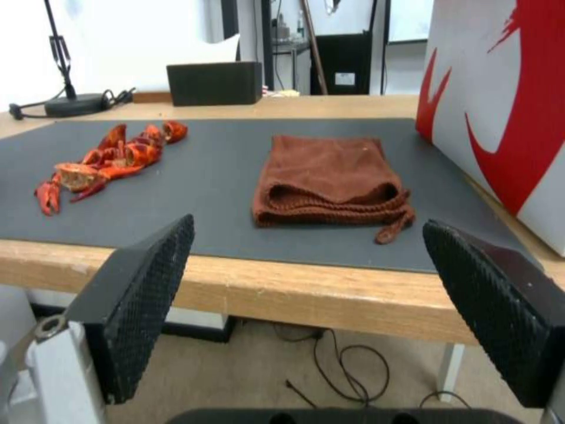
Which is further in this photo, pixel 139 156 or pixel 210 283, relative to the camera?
pixel 139 156

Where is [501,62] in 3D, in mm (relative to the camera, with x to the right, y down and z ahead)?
(189, -98, 246)

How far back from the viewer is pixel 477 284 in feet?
0.30

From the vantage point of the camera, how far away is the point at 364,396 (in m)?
0.99

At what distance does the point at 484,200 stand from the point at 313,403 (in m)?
0.89

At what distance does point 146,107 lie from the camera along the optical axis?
0.76 meters

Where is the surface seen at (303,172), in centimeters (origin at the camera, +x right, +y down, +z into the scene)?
(2.1, -3.2, 29.5)

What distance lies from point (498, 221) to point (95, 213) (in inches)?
14.37

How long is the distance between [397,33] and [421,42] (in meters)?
0.20

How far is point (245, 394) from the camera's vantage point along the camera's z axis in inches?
41.04

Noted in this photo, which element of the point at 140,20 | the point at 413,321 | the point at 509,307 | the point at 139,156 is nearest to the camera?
the point at 509,307

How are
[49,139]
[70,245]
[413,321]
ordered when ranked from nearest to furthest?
[413,321] < [70,245] < [49,139]

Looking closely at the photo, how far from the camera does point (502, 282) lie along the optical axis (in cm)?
8.1

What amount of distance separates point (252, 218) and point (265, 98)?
0.58 m

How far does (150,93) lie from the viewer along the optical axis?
816mm

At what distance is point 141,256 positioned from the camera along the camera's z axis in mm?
89

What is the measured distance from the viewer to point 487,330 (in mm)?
87

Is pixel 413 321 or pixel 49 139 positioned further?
pixel 49 139

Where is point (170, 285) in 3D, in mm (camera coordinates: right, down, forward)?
(-40, 19, 102)

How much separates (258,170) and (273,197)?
102 millimetres

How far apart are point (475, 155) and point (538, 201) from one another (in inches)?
3.30

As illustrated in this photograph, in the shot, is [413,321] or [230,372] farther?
[230,372]

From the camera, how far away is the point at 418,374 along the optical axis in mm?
1027
